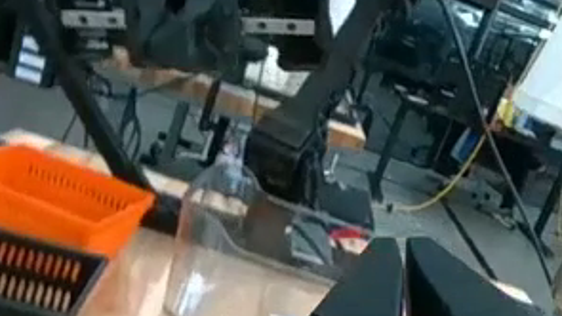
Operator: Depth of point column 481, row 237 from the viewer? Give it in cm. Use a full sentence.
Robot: The camera's distance to point column 481, row 237 comes out to 413.1 cm.
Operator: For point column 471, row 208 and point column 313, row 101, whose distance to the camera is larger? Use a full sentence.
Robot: Between point column 471, row 208 and point column 313, row 101, the more distant from the lens is point column 471, row 208.
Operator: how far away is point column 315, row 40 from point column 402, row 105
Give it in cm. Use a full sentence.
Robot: The Euclidean distance from point column 402, row 105 to point column 315, row 40 measures 451.2 cm.
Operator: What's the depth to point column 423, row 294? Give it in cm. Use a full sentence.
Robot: Point column 423, row 294 sits 8.5 cm from the camera.
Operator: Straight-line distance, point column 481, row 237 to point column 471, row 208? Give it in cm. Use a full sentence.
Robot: Measured point to point, point column 481, row 237 and point column 471, row 208 are 73.9 cm apart.
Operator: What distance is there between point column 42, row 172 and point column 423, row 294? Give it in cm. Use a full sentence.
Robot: As the crow flies, point column 42, row 172 to point column 423, row 294 is 62.7 cm.
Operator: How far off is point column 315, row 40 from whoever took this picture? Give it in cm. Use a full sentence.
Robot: The range from the camera to point column 315, row 40 is 45.8 cm.
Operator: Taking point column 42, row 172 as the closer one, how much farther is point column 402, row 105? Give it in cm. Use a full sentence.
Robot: Point column 402, row 105 is more remote from the camera than point column 42, row 172 by 420.0 cm.
